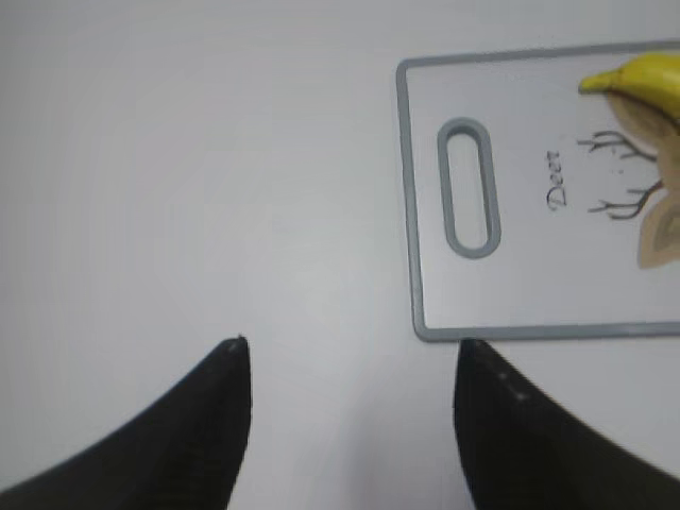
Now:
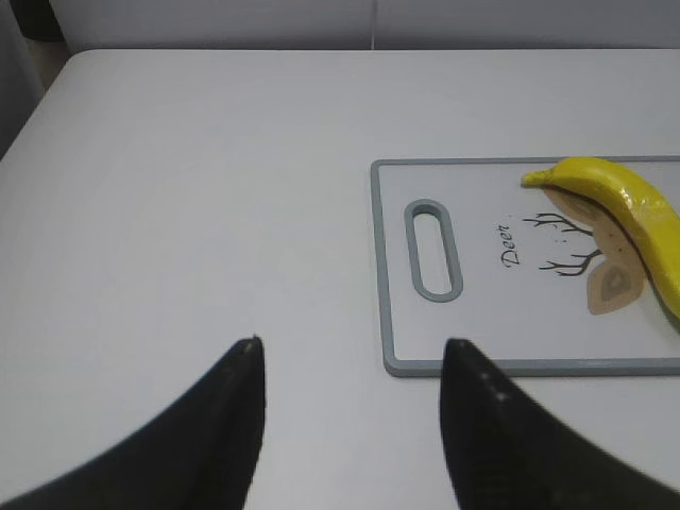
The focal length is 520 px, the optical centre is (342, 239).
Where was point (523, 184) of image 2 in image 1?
[582, 90]
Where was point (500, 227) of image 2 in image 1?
[549, 155]
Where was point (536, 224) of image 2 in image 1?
[591, 149]
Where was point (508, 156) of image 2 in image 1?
[567, 43]
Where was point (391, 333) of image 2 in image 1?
[421, 295]
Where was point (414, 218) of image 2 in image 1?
[449, 142]
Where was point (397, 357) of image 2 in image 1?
[427, 325]
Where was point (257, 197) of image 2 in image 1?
[266, 118]
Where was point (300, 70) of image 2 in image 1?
out of view
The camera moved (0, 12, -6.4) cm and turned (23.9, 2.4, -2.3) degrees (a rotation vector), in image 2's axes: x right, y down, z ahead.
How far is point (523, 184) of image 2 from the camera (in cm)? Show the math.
Match in image 1: (582, 90)
Lens distortion: small
With the camera's turn undone = (582, 90) rotated by (-23.9, -2.4, 2.3) degrees = (551, 321)
Parallax in y = 321 - 184 = 137 px
Pixels from centre = 321 - 239 = 82 px
Depth = (focal length * move down - pixels from centre * move ahead) / parallax = (520 * 12 - 82 * (-6.4)) / 137 = (6240 - (-524.8)) / 137 = 6764.8 / 137 = 49.4 cm
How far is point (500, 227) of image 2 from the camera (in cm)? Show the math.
Match in image 1: (549, 155)
Lens distortion: small
With the camera's turn undone = (549, 155) rotated by (-23.9, -2.4, 2.3) degrees = (527, 383)
Parallax in y = 383 - 227 = 156 px
Pixels from centre = 383 - 239 = 144 px
Depth = (focal length * move down - pixels from centre * move ahead) / parallax = (520 * 12 - 144 * (-6.4)) / 156 = (6240 - (-921.6)) / 156 = 7161.6 / 156 = 45.9 cm
